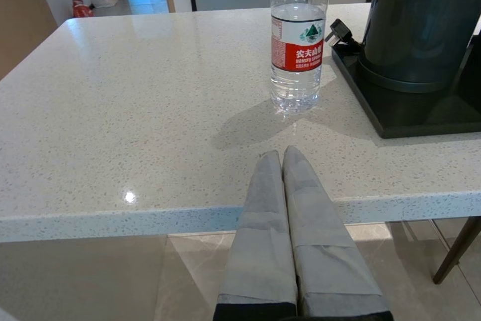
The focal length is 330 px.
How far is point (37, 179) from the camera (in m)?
0.368
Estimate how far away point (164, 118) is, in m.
0.439
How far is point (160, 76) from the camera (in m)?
0.532
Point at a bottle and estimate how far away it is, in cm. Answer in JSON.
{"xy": [298, 11], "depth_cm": 34.8}
